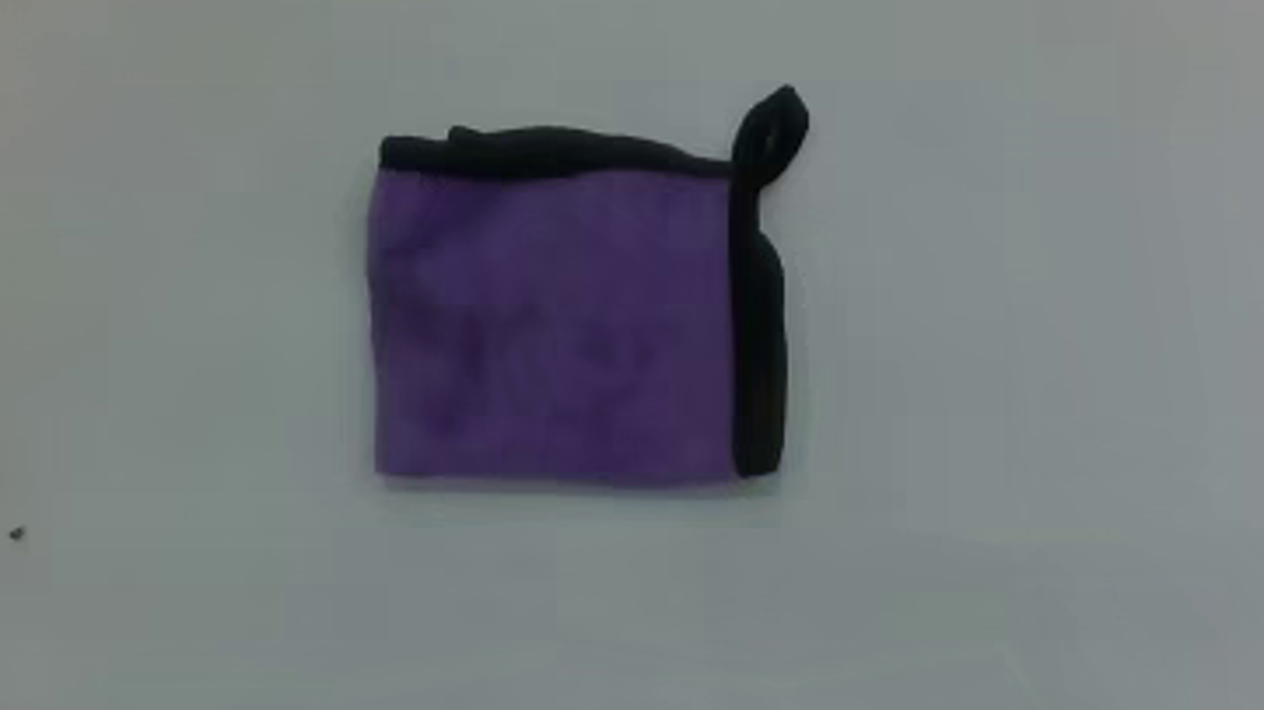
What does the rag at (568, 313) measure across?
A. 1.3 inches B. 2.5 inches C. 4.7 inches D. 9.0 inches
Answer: C
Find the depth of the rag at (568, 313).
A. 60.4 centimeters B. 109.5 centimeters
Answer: A
